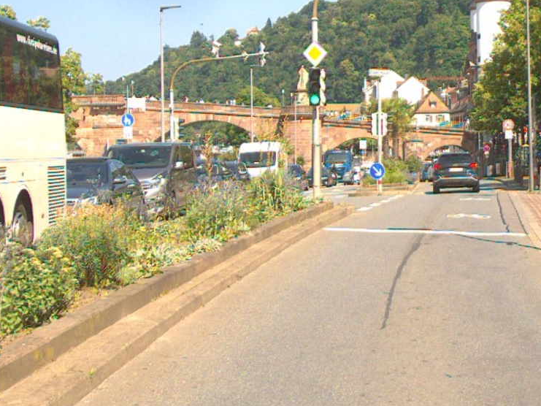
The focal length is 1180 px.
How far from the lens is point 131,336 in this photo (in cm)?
892

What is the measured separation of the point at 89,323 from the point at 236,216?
28.9ft

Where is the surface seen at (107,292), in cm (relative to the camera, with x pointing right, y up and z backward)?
(-151, -79, -1123)

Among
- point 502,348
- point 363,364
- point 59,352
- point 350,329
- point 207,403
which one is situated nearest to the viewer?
point 207,403

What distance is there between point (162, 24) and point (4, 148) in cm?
3153

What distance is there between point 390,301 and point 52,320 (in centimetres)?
403

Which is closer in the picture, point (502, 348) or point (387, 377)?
point (387, 377)

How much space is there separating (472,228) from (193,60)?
27.9 meters

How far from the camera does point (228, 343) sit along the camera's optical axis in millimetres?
9381

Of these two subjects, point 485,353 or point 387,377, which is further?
point 485,353

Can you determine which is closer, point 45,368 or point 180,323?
point 45,368

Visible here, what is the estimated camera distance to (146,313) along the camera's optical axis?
10094 millimetres

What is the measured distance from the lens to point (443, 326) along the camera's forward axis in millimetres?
10205

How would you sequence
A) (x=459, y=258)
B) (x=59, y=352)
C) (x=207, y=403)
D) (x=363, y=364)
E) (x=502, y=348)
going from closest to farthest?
1. (x=207, y=403)
2. (x=59, y=352)
3. (x=363, y=364)
4. (x=502, y=348)
5. (x=459, y=258)

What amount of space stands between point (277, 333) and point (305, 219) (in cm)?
1223

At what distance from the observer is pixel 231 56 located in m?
48.1

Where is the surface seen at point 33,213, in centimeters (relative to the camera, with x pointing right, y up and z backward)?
(-340, -14, -1732)

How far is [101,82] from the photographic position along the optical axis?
131 ft

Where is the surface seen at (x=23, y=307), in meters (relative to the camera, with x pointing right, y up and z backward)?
(-1.77, -0.71, -8.70)

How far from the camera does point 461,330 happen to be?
995 centimetres

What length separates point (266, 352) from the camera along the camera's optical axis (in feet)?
29.4

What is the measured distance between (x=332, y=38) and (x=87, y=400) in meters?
20.7

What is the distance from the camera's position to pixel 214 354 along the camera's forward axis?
8.82 m
